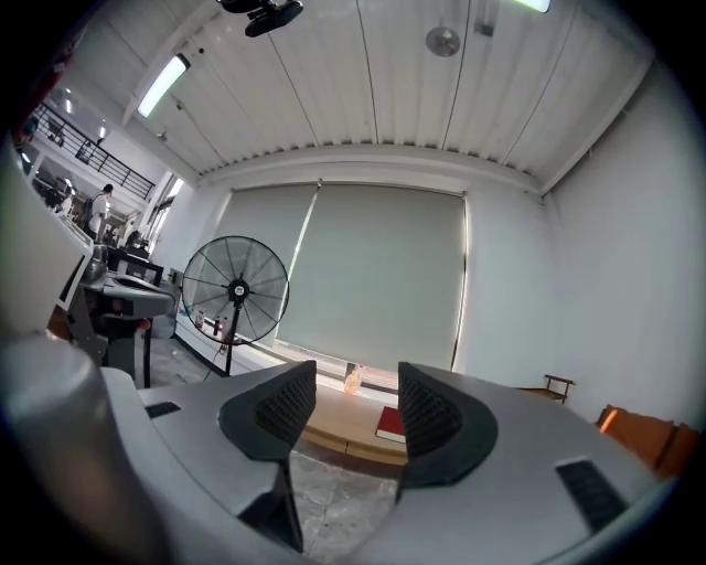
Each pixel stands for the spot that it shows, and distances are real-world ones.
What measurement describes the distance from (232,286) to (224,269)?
0.13m

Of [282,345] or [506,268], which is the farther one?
[282,345]

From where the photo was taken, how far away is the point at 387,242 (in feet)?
5.24

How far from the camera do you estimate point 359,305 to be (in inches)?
59.70

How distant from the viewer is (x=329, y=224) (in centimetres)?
175.0

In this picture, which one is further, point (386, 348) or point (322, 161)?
point (322, 161)

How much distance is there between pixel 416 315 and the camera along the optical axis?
1.42 m

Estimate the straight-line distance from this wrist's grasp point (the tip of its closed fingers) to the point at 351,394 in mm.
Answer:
1314

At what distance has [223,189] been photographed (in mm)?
2138

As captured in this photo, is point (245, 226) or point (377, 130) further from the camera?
point (245, 226)

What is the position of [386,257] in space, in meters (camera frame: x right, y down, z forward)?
(0.307, -0.208, 1.569)

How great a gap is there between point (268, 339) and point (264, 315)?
697 mm

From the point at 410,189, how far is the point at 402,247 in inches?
29.15

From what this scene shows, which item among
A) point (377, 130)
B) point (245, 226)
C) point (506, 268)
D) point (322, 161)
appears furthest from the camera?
point (245, 226)

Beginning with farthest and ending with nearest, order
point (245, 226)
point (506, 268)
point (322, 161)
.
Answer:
1. point (245, 226)
2. point (322, 161)
3. point (506, 268)

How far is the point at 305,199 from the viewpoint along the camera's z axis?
189.4 centimetres

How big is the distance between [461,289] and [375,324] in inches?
34.31

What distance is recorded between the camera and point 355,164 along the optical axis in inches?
64.96

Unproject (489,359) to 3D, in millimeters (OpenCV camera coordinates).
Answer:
(1098, 654, 1056)

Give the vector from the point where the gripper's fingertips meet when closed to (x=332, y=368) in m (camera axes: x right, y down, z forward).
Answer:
(-0.206, 0.803, 1.372)

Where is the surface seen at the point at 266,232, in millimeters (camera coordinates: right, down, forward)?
(-1109, -591, 1899)

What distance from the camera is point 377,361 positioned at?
54.55 inches

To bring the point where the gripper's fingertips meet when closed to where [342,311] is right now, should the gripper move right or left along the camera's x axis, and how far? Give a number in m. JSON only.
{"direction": "left", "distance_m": 0.107}

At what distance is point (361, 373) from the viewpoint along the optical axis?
135.0cm

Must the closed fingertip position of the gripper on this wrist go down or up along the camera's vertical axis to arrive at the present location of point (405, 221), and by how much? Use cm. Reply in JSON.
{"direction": "up", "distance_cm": 65.1}

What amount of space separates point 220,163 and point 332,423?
373.2cm

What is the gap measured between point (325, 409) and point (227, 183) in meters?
3.31
